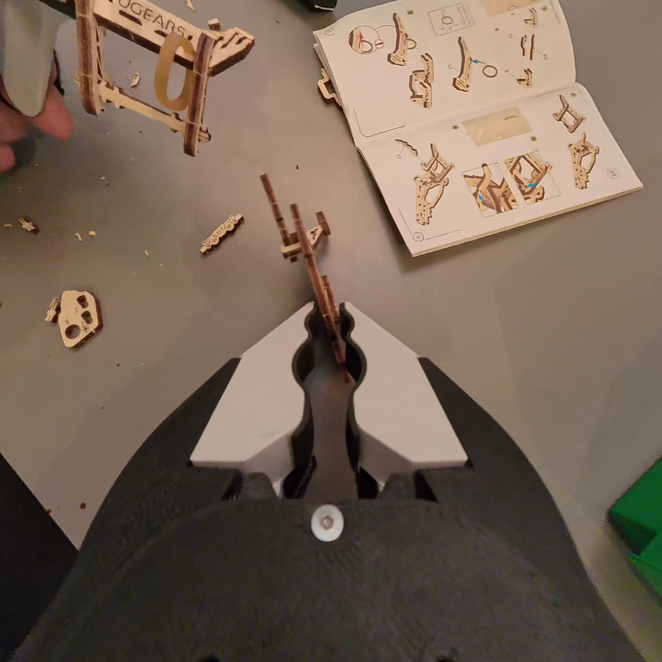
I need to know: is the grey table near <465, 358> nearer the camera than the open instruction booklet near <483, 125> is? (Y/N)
Y
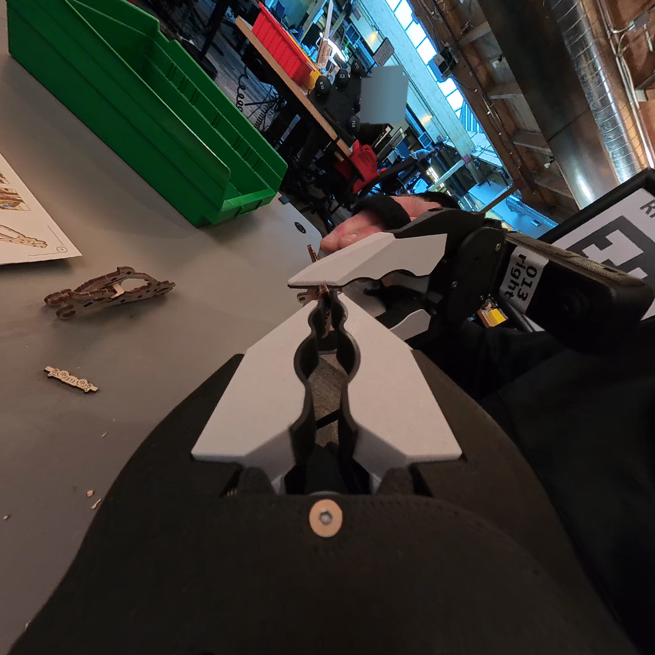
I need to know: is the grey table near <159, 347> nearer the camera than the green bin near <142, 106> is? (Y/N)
Y
